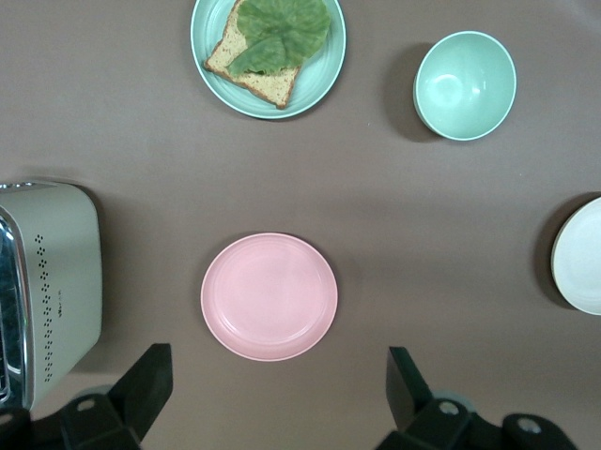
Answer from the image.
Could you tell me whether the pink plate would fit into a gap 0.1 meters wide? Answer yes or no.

no

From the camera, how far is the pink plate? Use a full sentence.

The camera is separated from the pink plate by 0.554 meters.

